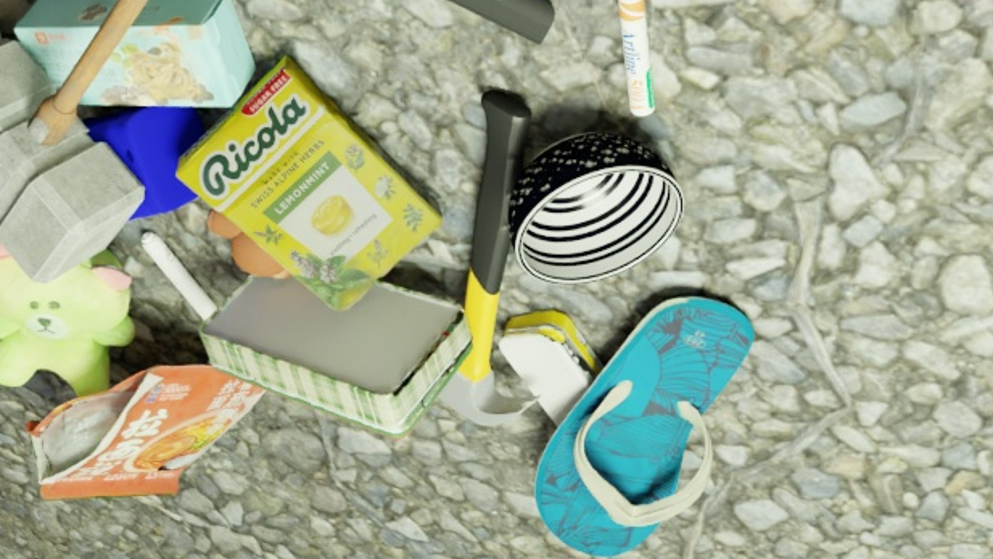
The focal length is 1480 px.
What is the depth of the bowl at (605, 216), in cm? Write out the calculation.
Edges: (508, 207), (682, 207)
Actual span ≈ 12.1 cm
Span in pixels = 682 - 508 = 174 px
Depth = focal length × actual span / span in pixels = 1480 × 12.1 / 174 = 102.9 cm
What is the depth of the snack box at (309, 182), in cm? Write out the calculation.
Edges: (230, 109), (385, 274)
Actual span ≈ 17.2 cm
Span in pixels = √((385 - 230)² + (274 - 109)²) = 226 px
Depth = focal length × actual span / span in pixels = 1480 × 17.2 / 226 = 112.6 cm
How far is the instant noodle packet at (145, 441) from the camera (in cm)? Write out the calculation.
Edges: (38, 480), (263, 389)
Actual span ≈ 22.7 cm
Span in pixels = √((263 - 38)² + (480 - 389)²) = 243 px
Depth = focal length × actual span / span in pixels = 1480 × 22.7 / 243 = 138.3 cm
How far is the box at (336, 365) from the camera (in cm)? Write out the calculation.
Edges: (223, 305), (445, 386)
Actual span ≈ 18.9 cm
Span in pixels = √((445 - 223)² + (386 - 305)²) = 236 px
Depth = focal length × actual span / span in pixels = 1480 × 18.9 / 236 = 118.5 cm
